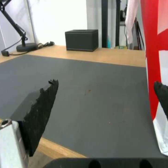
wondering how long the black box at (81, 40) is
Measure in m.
That's around 0.227 m.

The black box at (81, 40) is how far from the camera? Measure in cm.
Looks like 75.0 cm.

